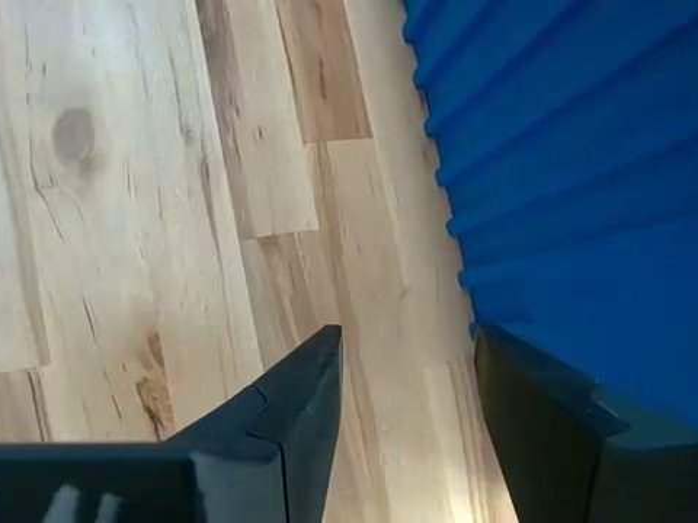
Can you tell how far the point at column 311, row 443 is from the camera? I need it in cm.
7.3 centimeters
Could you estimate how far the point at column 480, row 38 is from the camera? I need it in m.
0.231 meters
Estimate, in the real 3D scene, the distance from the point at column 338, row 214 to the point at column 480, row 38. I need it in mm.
115 millimeters
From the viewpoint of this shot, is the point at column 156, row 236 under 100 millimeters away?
No
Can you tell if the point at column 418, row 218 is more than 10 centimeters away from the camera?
Yes
